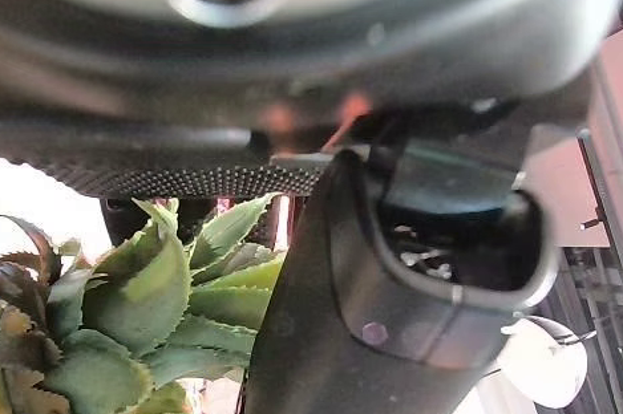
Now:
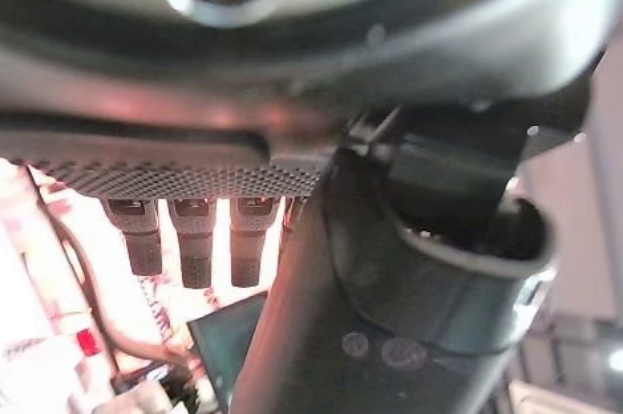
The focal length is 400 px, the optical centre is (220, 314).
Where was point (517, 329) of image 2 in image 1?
on the gripper
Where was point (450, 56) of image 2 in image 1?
on the gripper
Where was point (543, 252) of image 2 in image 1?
on the gripper
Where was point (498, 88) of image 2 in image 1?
on the gripper
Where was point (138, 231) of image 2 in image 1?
moved
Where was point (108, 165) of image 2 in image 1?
on the gripper
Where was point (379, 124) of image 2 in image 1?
on the gripper
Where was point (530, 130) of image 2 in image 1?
on the gripper
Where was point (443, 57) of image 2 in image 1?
on the gripper
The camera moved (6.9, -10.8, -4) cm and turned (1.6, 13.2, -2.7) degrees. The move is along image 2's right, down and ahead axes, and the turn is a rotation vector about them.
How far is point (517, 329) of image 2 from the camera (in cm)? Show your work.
In image 1: it moves with the camera, so can't triangulate
Depth ≈ 5.7 cm
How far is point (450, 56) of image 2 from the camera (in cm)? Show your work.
In image 1: it moves with the camera, so can't triangulate
Depth ≈ 4.3 cm
